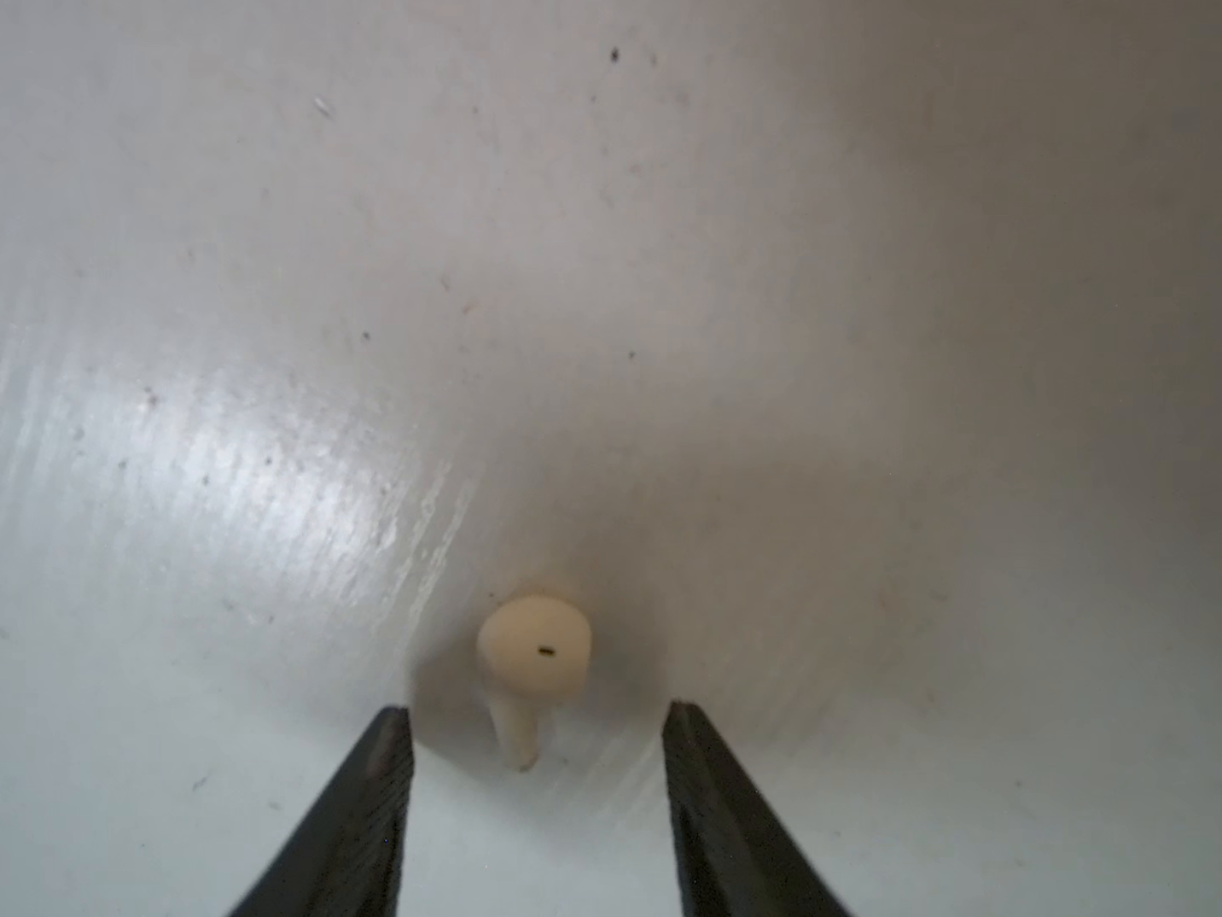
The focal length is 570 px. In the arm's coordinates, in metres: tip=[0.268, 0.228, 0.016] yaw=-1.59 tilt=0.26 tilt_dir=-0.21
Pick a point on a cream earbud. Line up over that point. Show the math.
Cream earbud: at (535, 656)
Going straight down, the gripper lands at: (530, 721)
Offset right in the picture ≈ 0.001 m
Offset up in the picture ≈ 0.012 m
Picture right, in the arm's axes = (cos(yaw), sin(yaw)) = (cos(-1.59), sin(-1.59)) = (-0.019, -1.000)
Picture up, in the arm's axes = (-sin(yaw), cos(yaw)) = (1.000, -0.019)
Move = offset right × picture right + offset up × picture up = 0.001 × (-0.019, -1.000) + 0.012 × (1.000, -0.019) = (0.012, -0.001) m
Goal = tip + move = (0.268, 0.228) + (0.012, -0.001) = (0.280, 0.227) m
Distance to move = √(0.012² + (-0.001)²) = 0.012 m
Lined up before moving (within 0.02 m)? 0.012 < 0.02, so yes
